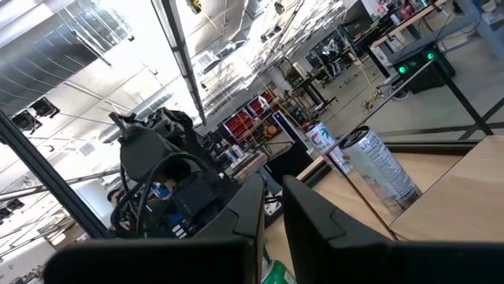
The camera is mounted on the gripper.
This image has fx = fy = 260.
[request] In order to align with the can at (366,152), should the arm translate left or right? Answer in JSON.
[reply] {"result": "right"}
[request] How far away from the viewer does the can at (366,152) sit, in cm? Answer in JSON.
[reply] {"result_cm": 37.3}
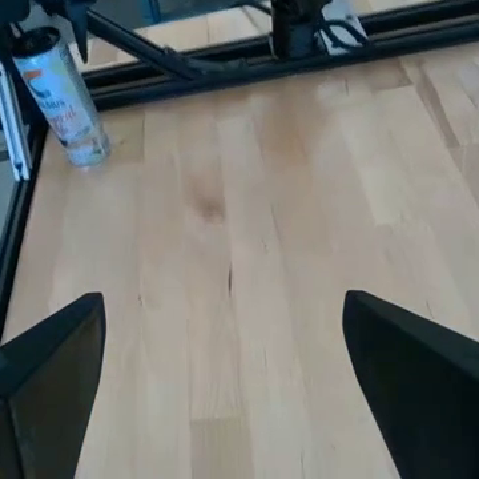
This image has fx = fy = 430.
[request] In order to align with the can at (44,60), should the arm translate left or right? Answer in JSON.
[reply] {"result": "left"}
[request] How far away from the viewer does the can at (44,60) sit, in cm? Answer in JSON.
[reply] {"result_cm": 43.0}
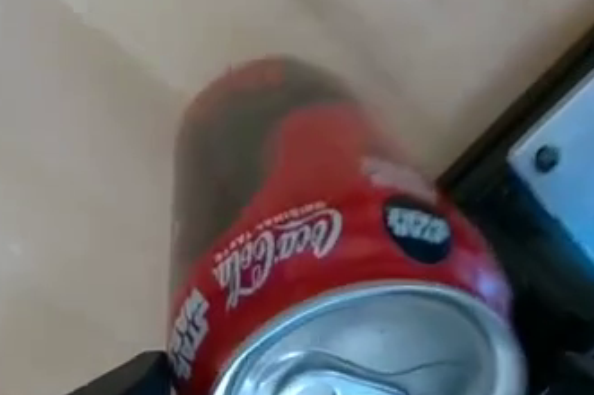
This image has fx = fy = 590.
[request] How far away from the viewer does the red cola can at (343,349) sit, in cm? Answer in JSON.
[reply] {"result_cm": 9.0}
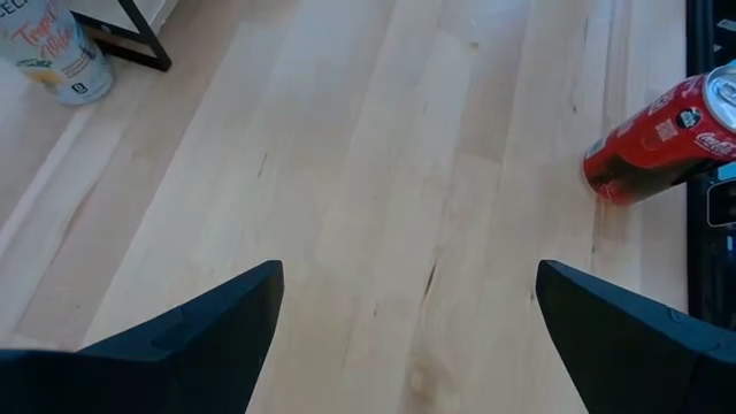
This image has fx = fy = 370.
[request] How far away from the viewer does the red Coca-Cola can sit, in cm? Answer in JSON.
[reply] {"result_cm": 26.0}
